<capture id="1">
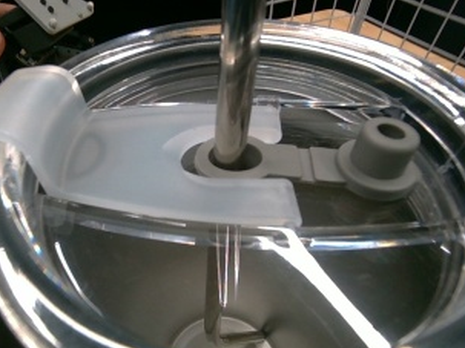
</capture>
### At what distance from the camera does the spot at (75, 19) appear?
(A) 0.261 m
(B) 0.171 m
A

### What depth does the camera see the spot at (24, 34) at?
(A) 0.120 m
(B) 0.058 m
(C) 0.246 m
C

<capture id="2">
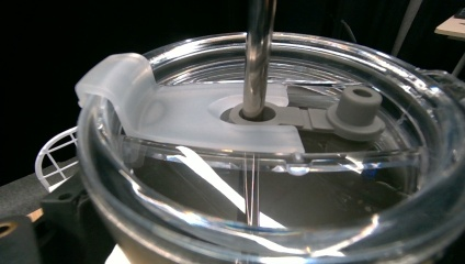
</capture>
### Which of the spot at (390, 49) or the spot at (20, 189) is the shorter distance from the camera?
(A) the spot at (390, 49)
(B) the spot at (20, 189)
B

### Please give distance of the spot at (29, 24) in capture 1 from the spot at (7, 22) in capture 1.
0.016 m.

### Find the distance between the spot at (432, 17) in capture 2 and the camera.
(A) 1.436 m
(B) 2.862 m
A

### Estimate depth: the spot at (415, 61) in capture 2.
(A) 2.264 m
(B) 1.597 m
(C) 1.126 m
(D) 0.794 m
B

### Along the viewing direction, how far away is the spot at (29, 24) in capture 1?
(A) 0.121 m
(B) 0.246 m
B

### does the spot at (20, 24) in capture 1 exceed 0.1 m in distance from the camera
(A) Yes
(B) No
A

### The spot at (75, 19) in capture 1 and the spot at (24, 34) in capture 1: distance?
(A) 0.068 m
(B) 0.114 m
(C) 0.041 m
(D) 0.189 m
C

